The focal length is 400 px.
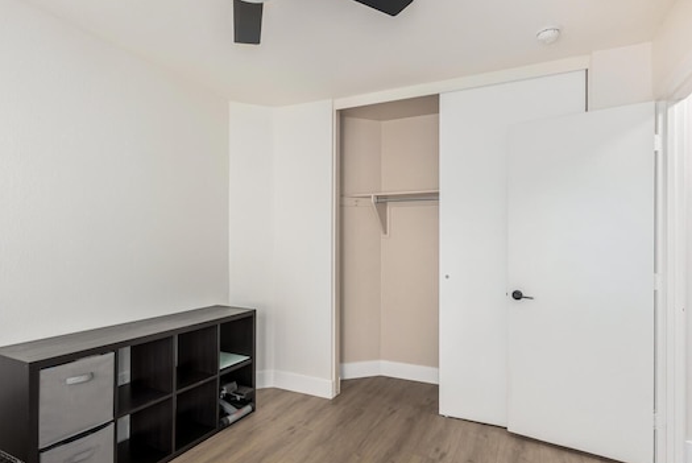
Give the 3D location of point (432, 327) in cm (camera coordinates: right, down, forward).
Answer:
(78, 87, 359)

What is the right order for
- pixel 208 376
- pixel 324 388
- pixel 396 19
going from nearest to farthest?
pixel 396 19 → pixel 208 376 → pixel 324 388

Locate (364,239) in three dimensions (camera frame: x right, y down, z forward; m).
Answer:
(0.17, 0.08, 3.75)

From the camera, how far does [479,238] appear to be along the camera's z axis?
9.16ft

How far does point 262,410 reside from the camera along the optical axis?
2903 mm

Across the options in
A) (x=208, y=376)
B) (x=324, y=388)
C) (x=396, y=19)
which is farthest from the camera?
(x=324, y=388)

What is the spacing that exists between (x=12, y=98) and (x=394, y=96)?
2.35m

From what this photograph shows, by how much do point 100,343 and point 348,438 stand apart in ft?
5.13

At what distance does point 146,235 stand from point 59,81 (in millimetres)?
964

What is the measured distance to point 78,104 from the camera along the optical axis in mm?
2184

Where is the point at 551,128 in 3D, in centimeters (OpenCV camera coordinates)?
(125, -62, 249)

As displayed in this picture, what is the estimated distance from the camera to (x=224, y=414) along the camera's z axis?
2.68 metres

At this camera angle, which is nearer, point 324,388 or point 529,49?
point 529,49

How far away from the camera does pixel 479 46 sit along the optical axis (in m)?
2.42

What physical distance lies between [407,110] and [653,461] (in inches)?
114

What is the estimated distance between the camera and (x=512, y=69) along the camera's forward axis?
8.88 feet

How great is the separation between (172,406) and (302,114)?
94.3 inches

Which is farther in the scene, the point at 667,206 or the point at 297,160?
the point at 297,160

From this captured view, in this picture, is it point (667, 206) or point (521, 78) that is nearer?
point (667, 206)

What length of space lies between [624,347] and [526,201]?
982 millimetres

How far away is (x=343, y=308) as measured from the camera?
3.65m

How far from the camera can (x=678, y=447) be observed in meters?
2.13

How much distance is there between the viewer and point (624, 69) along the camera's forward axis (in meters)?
2.45
